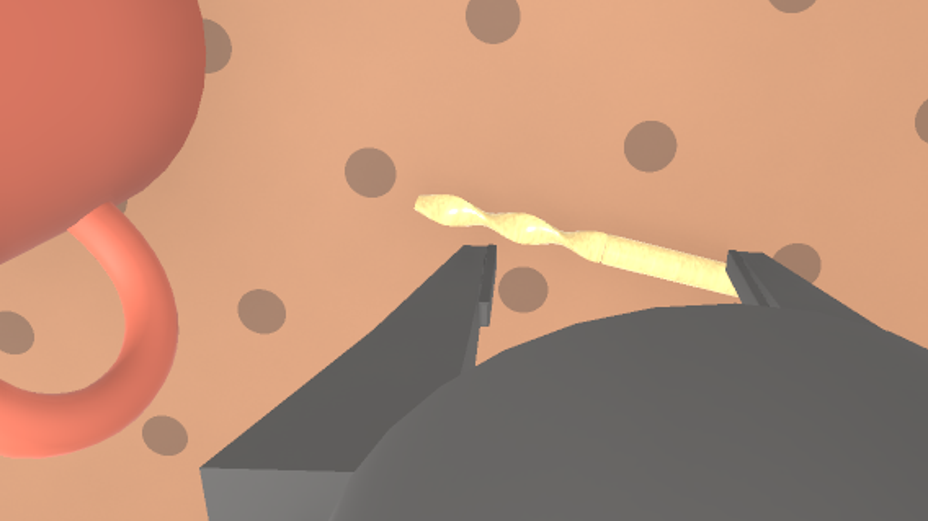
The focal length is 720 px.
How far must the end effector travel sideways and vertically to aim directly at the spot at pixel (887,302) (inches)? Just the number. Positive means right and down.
[3, 1]
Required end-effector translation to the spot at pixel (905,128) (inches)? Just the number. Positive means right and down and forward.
[3, -1, 1]
